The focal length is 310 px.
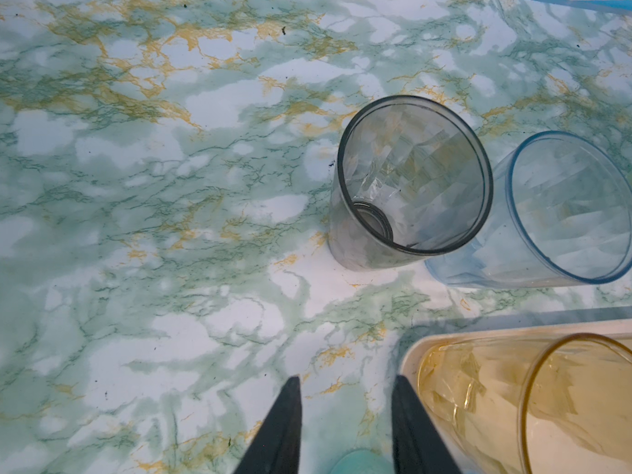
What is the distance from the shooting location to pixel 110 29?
1.042 feet

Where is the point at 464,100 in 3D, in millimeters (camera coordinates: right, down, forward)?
(177, -152, 345)

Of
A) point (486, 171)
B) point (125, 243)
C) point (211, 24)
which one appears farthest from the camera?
point (211, 24)

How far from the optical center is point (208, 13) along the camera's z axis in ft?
1.098

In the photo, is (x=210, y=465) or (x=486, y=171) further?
(x=210, y=465)

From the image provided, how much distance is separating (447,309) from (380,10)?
1.112 feet

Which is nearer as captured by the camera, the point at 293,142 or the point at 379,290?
the point at 379,290

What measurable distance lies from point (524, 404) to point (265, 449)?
12.0 cm

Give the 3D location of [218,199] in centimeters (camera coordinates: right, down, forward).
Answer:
(-8.7, -3.3, 28.9)

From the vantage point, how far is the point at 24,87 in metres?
0.295

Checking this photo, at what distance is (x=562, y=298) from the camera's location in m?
0.298

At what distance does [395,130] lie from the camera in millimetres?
184

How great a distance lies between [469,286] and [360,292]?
0.092 m

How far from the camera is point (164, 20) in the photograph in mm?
327

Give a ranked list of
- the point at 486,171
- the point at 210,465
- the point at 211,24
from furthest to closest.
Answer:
the point at 211,24 → the point at 210,465 → the point at 486,171

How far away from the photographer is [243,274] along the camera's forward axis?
0.907 feet

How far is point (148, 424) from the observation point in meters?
0.247

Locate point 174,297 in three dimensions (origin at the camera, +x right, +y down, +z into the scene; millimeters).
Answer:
(-115, 45, 267)

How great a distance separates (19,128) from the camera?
28.6 cm

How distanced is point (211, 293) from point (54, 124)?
0.663 ft

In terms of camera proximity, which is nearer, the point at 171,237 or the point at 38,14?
the point at 171,237

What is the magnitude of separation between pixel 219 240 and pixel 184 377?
0.104 metres

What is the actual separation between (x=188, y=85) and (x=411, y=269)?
0.279 m
